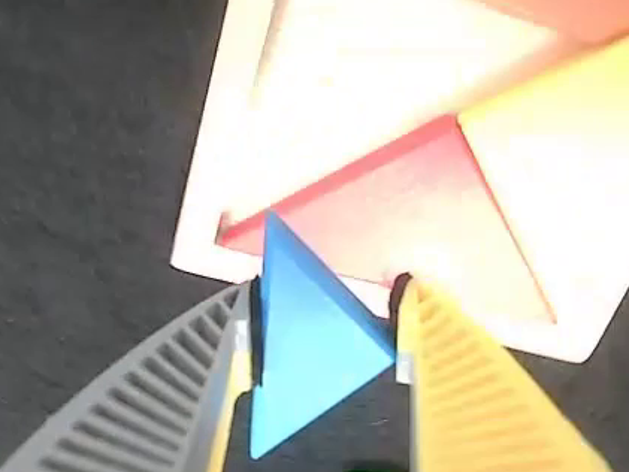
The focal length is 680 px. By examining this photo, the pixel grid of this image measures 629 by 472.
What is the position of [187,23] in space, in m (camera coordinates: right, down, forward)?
(-0.030, -0.050, 0.157)

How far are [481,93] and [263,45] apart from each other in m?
0.054

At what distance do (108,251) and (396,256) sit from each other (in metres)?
0.079

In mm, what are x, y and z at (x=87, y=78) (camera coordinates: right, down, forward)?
(-56, -39, 164)

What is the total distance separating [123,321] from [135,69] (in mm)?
75

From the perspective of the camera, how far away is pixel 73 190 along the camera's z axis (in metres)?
0.179

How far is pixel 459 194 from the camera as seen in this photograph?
171mm

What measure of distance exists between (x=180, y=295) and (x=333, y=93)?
73 mm

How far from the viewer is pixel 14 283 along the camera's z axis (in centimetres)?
19.2

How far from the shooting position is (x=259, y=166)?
0.567 ft

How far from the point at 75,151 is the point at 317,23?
7.1 centimetres

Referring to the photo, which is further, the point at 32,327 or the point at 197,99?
the point at 32,327

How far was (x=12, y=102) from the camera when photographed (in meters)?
0.167

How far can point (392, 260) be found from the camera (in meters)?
0.180

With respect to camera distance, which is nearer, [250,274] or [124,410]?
[124,410]

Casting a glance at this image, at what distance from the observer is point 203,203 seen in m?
0.176

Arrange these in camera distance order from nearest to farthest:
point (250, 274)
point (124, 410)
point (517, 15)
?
point (124, 410)
point (517, 15)
point (250, 274)

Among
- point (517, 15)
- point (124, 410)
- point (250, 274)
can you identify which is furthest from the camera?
point (250, 274)

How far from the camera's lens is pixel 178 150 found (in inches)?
6.80

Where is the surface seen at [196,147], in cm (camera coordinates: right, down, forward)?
(-3.0, -2.3, 17.3)

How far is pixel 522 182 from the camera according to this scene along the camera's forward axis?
16.9 centimetres

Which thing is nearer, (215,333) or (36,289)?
(215,333)

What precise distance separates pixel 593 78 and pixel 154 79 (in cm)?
10.4
